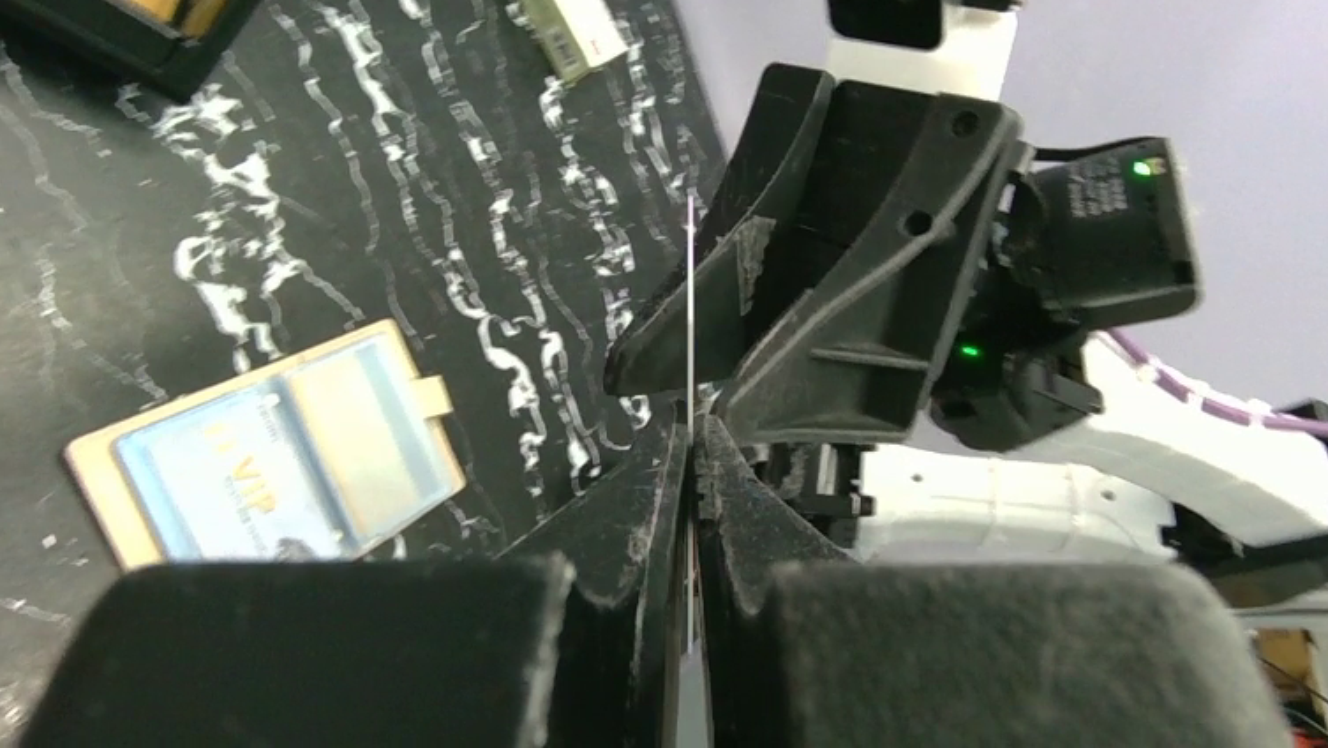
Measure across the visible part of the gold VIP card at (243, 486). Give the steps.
Actual span ≈ 16.1 cm
Opposite edges: (110, 538), (449, 408)
Span in pixels = sqrt((449 - 110)^2 + (538 - 408)^2) = 363 px
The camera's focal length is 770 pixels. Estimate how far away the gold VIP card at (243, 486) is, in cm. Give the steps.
Distance from the camera = focal length * actual span / span in pixels = 770 * 16.1 / 363 = 34.2 cm
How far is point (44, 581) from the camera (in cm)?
27.9
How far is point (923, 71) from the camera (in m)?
0.239
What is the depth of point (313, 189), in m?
0.399
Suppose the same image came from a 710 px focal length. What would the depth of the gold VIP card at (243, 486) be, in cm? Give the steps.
Distance from the camera = focal length * actual span / span in pixels = 710 * 16.1 / 363 = 31.5 cm
